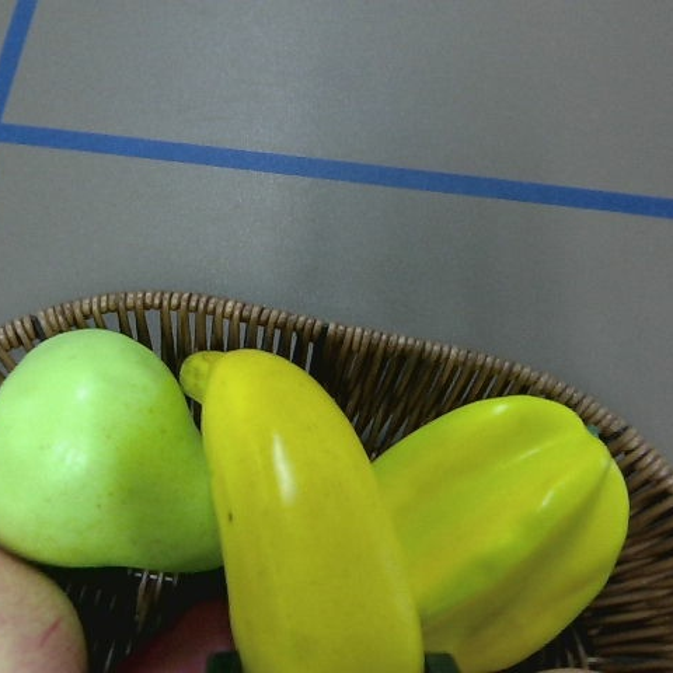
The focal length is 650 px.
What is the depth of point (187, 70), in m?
0.311
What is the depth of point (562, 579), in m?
0.172
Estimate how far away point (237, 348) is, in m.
0.238
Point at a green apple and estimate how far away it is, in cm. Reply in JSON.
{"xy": [91, 470], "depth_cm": 17.6}
